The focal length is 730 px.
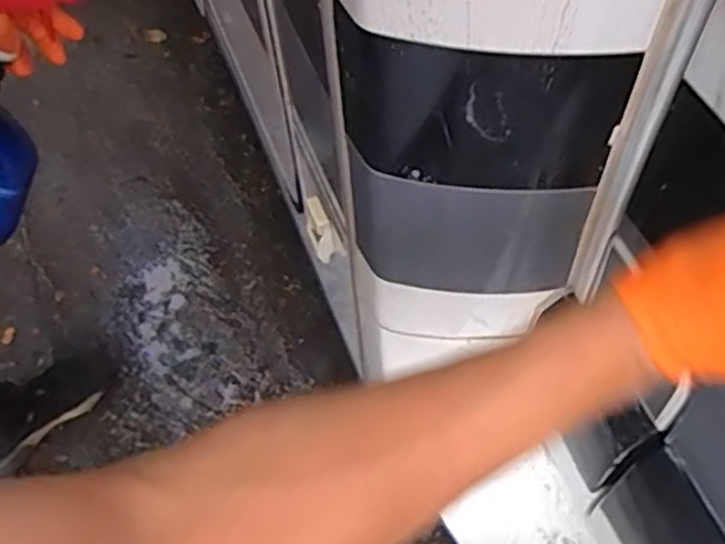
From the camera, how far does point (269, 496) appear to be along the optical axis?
0.30 meters

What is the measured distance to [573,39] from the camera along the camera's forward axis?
1.260ft

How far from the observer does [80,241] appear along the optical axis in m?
1.57

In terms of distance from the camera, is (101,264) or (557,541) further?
(101,264)

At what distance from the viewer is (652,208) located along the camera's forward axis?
0.45 m

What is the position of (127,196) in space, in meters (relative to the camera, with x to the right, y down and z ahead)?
(-0.509, -0.166, 1.635)

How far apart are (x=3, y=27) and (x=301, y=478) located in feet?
1.51

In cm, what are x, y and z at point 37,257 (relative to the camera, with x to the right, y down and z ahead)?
(-66.5, -3.1, 156.2)

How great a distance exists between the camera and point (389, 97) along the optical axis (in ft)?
1.48

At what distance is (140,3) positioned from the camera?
1.94 meters

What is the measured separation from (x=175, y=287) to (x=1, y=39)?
3.093 ft

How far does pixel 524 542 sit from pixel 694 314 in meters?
0.65

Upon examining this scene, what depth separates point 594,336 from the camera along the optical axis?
31.9 cm

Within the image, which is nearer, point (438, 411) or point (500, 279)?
point (438, 411)

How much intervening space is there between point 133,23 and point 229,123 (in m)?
0.45

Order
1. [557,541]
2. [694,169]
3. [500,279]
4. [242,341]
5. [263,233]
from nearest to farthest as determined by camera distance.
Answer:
[694,169]
[500,279]
[557,541]
[242,341]
[263,233]

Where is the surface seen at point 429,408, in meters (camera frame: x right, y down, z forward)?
(0.030, 0.060, 0.323)

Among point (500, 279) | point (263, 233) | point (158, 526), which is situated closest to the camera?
point (158, 526)

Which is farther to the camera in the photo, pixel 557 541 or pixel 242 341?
pixel 242 341

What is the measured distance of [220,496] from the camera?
30.6 centimetres

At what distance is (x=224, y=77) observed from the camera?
70.99 inches

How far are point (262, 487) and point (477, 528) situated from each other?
64.4 cm

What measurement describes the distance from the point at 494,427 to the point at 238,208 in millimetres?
1350
